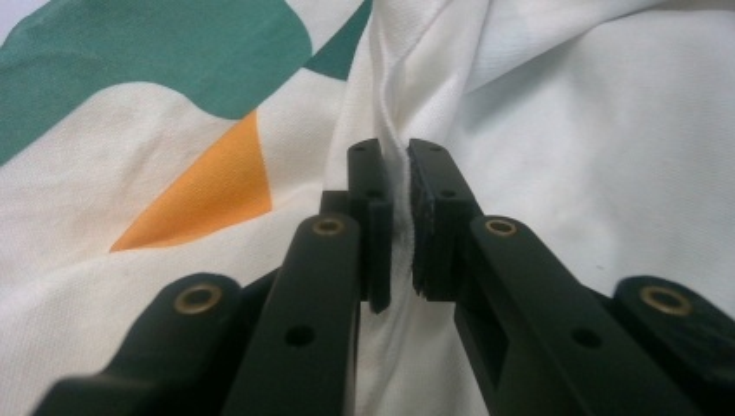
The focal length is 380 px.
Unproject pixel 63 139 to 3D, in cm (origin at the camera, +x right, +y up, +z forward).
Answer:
(-11.6, 2.6, 14.2)

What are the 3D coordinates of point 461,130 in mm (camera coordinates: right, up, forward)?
(38, 30, 147)

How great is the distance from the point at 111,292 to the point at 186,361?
0.091 meters

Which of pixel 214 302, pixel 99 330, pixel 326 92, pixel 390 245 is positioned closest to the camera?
pixel 214 302

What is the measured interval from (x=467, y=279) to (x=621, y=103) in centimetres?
12.4

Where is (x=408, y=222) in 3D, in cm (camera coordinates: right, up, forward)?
(1.1, -0.4, 9.4)

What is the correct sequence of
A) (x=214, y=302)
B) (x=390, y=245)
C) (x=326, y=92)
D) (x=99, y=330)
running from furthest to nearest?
(x=326, y=92) > (x=99, y=330) > (x=390, y=245) > (x=214, y=302)

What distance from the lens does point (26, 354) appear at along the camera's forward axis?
10.8 centimetres

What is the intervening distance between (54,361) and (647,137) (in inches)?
8.50

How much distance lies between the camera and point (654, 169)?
5.59 inches

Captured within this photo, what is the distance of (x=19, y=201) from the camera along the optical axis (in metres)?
0.133

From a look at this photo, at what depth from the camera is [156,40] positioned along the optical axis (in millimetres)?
161

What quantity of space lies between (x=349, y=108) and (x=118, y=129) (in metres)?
0.092

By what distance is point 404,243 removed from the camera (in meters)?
0.095

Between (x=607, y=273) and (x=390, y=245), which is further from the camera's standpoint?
(x=607, y=273)

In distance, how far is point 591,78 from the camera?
157 millimetres

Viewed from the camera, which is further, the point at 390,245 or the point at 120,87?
the point at 120,87

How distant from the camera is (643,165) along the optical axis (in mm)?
143

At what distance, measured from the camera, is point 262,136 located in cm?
14.0

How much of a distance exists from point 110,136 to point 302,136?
0.076 meters

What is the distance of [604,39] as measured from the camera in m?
0.158

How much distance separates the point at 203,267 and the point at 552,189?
128 mm

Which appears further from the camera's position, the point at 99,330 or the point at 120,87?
the point at 120,87
